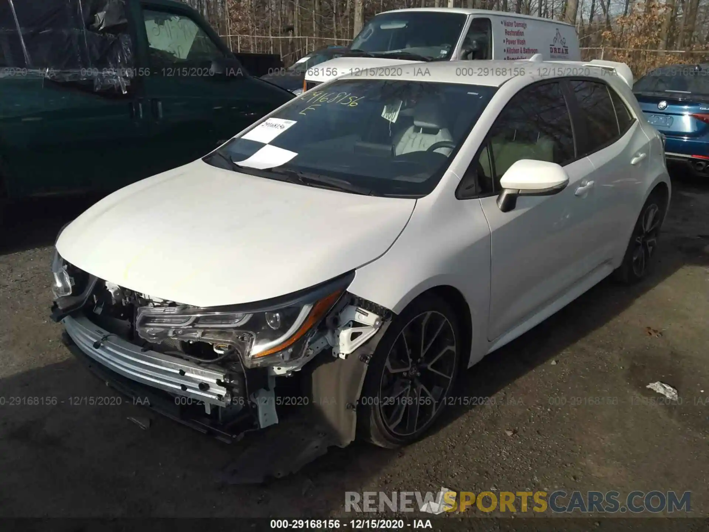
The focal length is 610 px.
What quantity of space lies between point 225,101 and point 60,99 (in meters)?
1.65

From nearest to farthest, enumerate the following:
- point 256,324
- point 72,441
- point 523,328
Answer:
point 256,324 → point 72,441 → point 523,328

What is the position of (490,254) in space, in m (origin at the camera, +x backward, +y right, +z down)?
(-2.97, 0.67, -0.06)

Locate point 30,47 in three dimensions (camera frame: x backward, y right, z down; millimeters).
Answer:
(-5020, -2681, -1810)

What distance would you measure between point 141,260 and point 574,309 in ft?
10.6

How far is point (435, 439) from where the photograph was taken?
301 centimetres

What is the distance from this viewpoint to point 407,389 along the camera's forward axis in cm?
279

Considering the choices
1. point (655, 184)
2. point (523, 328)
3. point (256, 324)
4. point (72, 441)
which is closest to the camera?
point (256, 324)

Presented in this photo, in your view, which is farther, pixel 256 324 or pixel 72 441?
pixel 72 441

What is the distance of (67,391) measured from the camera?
3.30 metres

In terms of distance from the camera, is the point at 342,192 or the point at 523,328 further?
the point at 523,328

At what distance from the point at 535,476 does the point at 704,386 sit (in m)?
1.48

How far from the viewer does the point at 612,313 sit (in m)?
4.47

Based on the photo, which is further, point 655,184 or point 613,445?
point 655,184

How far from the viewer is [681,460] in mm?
2961

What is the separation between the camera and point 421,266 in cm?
259

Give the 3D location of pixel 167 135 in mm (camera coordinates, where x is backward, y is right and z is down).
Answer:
(-5934, -1829, -1277)

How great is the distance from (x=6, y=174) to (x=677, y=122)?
7820 mm

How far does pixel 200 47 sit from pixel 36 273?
283cm

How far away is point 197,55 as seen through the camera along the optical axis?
6156mm

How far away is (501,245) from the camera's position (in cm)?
303

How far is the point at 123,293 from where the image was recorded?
8.50 ft

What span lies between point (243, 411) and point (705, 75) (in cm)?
910
